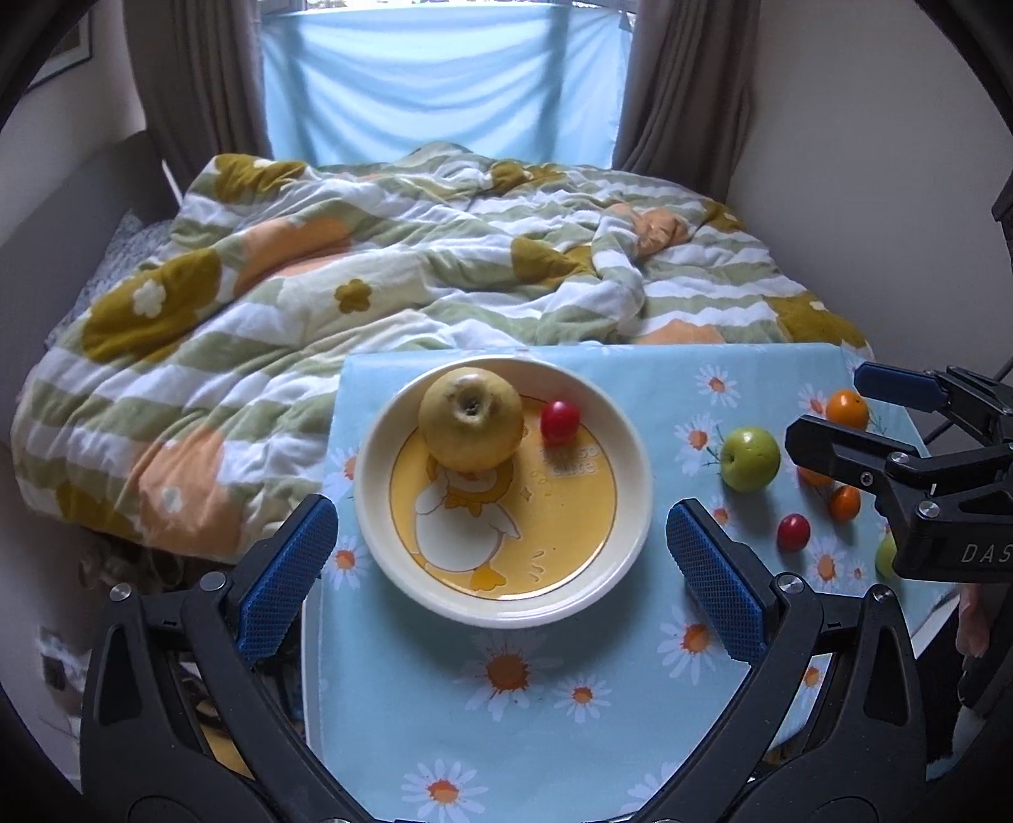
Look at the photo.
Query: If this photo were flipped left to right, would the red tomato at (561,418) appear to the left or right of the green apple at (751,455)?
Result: Right.
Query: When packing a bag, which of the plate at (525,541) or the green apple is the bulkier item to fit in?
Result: The plate.
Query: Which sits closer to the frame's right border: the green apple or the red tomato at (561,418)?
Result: The green apple.
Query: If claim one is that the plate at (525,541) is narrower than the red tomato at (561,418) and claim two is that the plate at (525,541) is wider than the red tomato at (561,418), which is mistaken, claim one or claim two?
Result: Claim one.
